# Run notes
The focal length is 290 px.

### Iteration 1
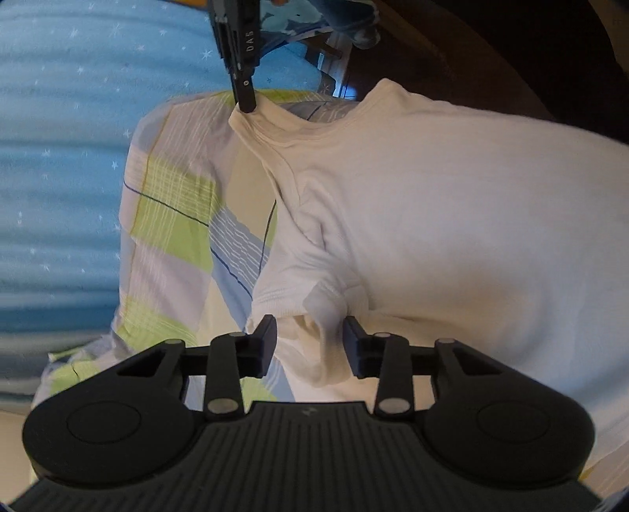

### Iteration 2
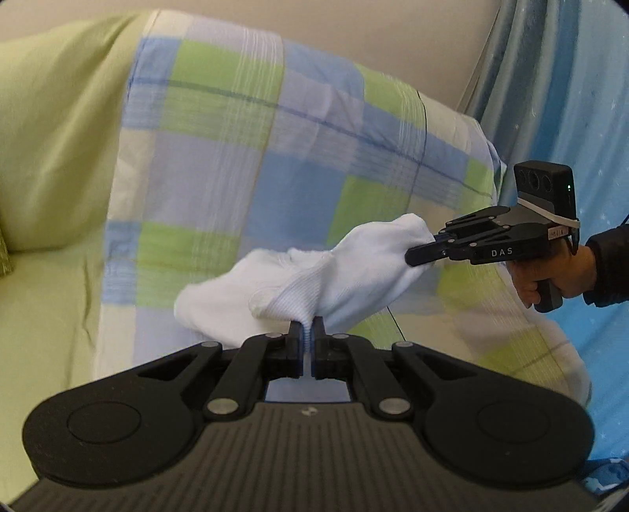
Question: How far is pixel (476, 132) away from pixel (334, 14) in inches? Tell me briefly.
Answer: Around 19.2 inches, point to point.

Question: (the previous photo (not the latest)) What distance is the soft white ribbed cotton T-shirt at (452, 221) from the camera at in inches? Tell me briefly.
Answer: It's about 5.8 inches away.

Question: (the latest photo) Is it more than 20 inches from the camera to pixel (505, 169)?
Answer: yes

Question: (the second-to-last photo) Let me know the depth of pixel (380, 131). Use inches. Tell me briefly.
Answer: 7.4 inches.

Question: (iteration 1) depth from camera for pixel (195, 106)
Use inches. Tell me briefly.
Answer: It's about 16.1 inches away.

